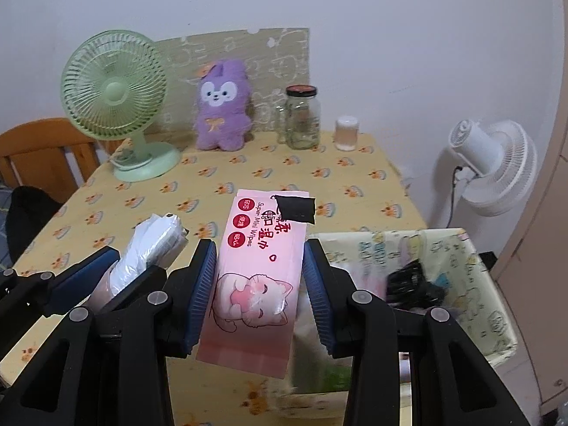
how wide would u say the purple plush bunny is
11.8 cm
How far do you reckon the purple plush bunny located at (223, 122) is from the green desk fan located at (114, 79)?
27.2 cm
